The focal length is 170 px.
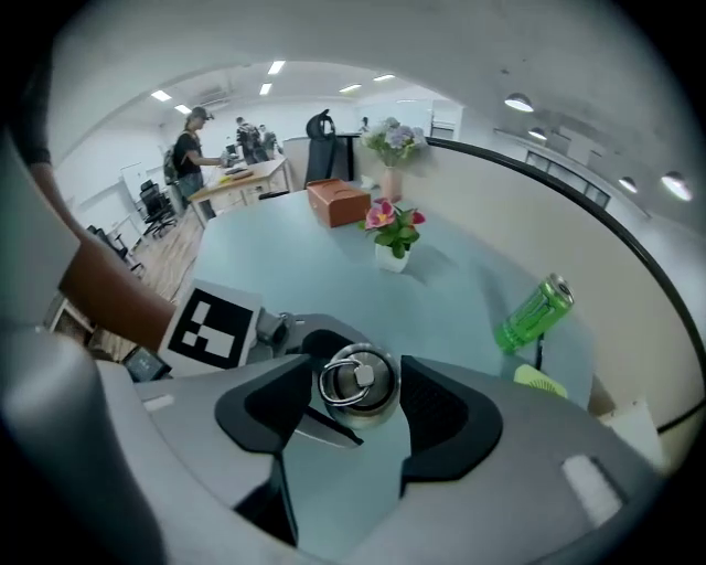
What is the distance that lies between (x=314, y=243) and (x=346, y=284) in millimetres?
170

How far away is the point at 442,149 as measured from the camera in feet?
1.449

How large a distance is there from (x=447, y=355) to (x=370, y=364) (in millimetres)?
197

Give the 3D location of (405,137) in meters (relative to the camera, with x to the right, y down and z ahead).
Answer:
(0.172, -0.466, 0.450)

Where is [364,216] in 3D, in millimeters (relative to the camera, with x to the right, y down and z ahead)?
(32, -189, 517)

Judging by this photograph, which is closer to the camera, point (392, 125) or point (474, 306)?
point (474, 306)

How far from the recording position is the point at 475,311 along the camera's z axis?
282 mm

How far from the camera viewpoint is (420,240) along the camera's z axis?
45.3cm

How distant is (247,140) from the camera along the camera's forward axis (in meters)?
2.614

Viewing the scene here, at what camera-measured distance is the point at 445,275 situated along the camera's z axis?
1.157ft

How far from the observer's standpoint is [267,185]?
122.1 centimetres

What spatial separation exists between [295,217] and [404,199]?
0.478 meters

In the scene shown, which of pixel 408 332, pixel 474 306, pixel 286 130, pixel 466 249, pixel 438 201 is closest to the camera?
pixel 408 332

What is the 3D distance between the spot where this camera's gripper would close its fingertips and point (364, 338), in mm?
84

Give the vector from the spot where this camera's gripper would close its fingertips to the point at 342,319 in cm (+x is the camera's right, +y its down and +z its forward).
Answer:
(-1.3, 2.2, 16.7)

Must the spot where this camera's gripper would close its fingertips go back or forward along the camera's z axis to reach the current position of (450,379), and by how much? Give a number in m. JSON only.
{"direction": "back", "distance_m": 0.054}

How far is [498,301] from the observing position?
298 mm

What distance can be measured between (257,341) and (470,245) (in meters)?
0.566

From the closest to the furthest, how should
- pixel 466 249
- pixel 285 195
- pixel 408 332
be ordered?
1. pixel 408 332
2. pixel 466 249
3. pixel 285 195

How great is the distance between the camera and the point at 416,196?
0.631 metres

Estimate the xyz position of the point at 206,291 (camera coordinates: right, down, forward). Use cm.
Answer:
(-11.0, 1.2, 9.9)

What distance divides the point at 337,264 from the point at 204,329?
0.981ft

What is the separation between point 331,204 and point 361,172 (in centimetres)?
55.5

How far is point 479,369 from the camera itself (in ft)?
0.674

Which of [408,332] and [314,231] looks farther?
[314,231]

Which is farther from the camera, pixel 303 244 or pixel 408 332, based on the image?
pixel 303 244

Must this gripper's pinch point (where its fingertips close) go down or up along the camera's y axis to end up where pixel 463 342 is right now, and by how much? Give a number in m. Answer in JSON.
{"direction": "down", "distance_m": 0.062}
